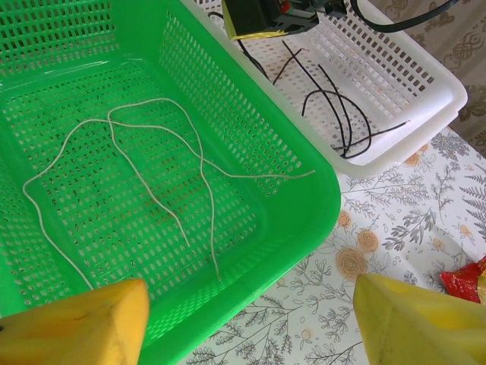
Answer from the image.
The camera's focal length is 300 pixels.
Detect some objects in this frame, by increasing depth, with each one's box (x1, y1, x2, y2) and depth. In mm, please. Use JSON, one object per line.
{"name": "red wrapper", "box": [440, 256, 486, 303], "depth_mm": 342}
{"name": "green plastic basket", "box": [0, 0, 340, 364], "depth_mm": 355}
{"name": "white plastic basket", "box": [213, 11, 467, 178], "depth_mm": 432}

